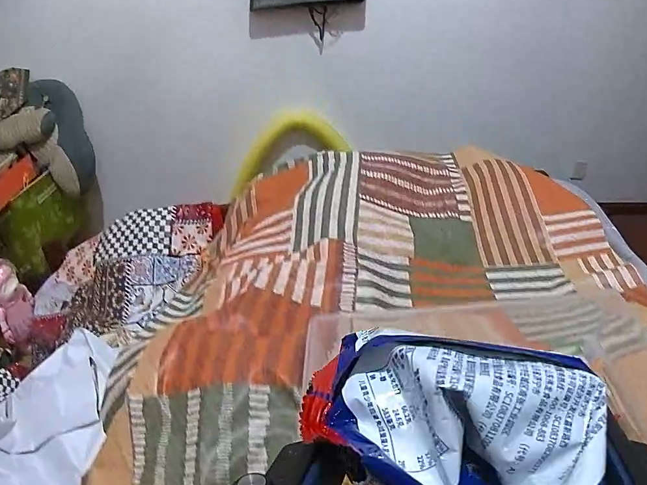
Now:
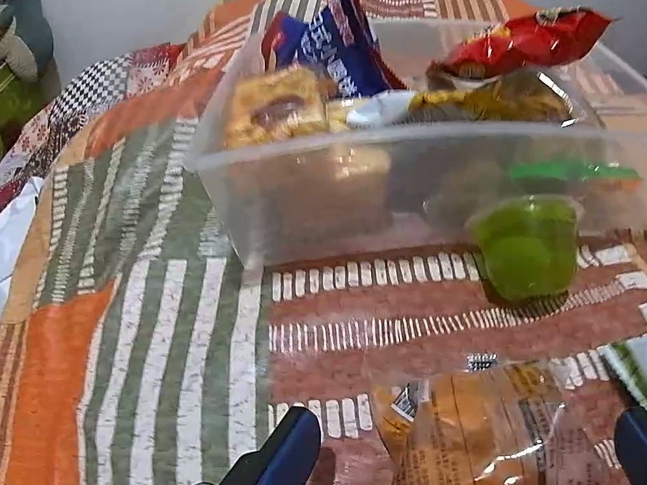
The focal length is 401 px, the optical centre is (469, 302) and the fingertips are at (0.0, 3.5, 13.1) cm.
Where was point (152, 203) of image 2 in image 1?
[241, 469]
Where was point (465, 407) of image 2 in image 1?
out of view
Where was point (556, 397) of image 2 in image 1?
out of view
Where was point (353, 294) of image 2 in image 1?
out of view
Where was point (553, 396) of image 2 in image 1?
out of view
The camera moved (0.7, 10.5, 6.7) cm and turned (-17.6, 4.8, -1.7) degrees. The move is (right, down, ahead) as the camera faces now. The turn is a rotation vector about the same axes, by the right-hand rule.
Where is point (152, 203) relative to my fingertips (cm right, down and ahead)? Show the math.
Same point in image 1: (241, 469)
Lens distortion: too large to triangulate
Depth by eye ≈ 18.8 cm
Right of the camera ≈ -20.0 cm
Down from the camera ≈ -6.2 cm
Offset = (right, down, depth) - fingertips = (-20.0, -6.2, 18.8) - (0.0, 3.5, 13.1) = (-20.0, -9.7, 5.7) cm
Would closing now pinch that exact spot? no
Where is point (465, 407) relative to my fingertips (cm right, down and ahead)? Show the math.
Same point in image 1: out of view, so can't triangulate
Depth by eye ≈ 10.8 cm
Right of the camera = (x - centre x) × depth / focal length = (465 - 469) × 10.8 / 401 = -0.1 cm
Down from the camera = (y - centre y) × depth / focal length = (407 - 302) × 10.8 / 401 = 2.8 cm
Offset = (right, down, depth) - fingertips = (-0.1, 2.8, 10.8) - (0.0, 3.5, 13.1) = (-0.1, -0.7, -2.3) cm
Would closing now pinch that exact spot? maybe
